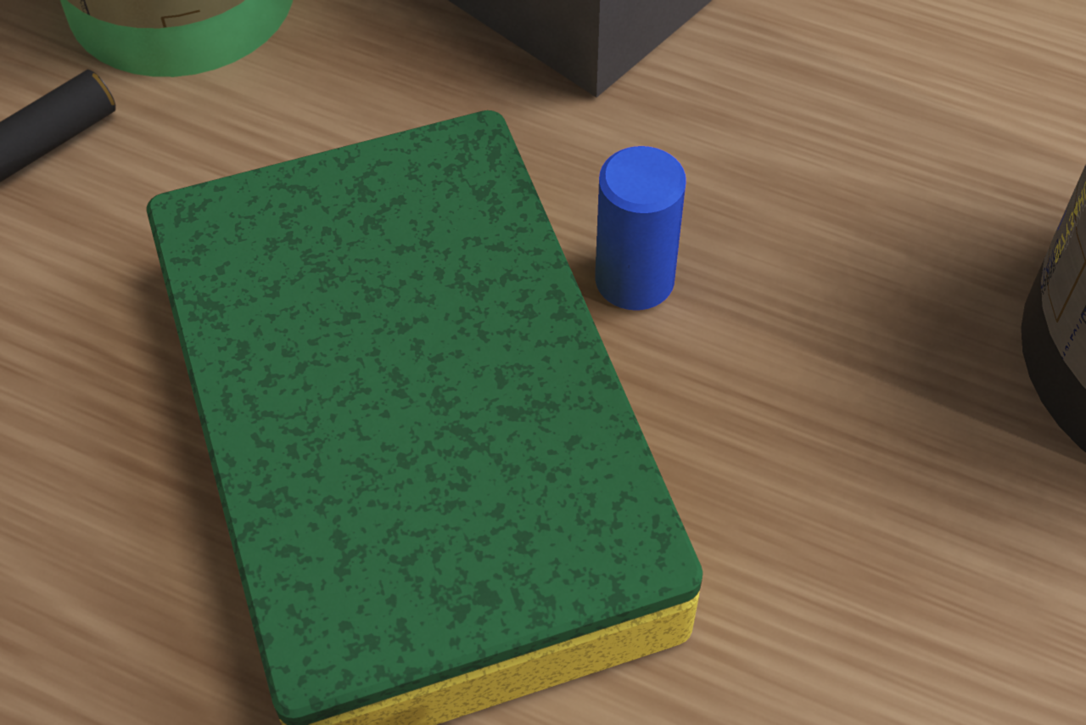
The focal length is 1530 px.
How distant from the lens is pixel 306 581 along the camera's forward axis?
0.247 m

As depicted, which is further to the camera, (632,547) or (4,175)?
(4,175)

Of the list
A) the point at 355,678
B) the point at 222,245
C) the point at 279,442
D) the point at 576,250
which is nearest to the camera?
the point at 355,678

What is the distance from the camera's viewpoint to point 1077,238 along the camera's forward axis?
0.269m

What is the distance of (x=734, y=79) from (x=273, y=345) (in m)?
0.128

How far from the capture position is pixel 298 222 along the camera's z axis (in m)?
0.287

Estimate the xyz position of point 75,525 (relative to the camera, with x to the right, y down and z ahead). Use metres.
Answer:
(-0.086, 0.030, 0.280)

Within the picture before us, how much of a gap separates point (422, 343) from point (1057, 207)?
141 millimetres

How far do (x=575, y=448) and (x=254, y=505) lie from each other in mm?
55

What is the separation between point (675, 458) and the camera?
288 mm

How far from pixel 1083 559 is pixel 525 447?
104mm

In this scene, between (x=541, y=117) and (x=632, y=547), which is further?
(x=541, y=117)

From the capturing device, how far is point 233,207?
29.0 cm

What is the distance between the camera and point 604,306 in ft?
1.007

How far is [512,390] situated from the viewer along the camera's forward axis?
0.267 m

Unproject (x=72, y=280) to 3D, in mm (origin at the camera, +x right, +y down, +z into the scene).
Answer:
(-96, -17, 311)

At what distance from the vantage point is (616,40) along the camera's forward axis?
0.328m

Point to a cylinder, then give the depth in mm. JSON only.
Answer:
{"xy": [639, 227], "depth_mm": 283}
